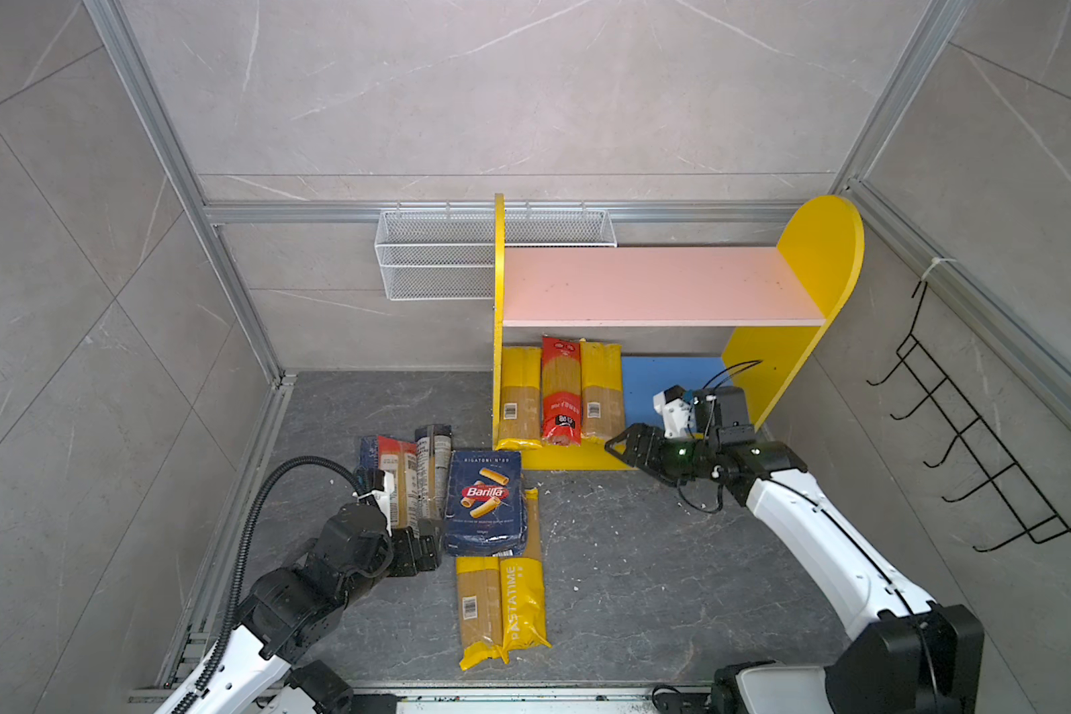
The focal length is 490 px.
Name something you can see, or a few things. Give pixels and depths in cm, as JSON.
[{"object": "yellow spaghetti pack top", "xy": [520, 369], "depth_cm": 100.0}]
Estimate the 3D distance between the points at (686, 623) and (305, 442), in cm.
84.9
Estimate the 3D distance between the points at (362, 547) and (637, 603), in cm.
55.9
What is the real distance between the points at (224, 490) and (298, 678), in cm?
55.0
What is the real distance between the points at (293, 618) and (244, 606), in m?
0.054
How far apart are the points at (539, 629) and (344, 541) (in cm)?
44.6
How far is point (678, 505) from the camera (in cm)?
99.5
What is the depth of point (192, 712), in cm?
43.4
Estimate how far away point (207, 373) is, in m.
0.988
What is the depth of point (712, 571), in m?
0.909
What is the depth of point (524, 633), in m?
0.804
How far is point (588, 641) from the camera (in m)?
0.826
